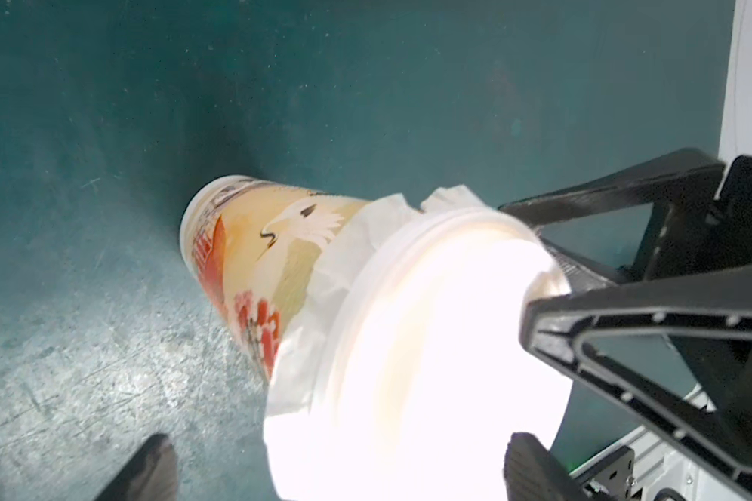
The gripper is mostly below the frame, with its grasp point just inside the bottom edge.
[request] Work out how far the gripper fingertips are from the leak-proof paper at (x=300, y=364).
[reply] 31 millimeters
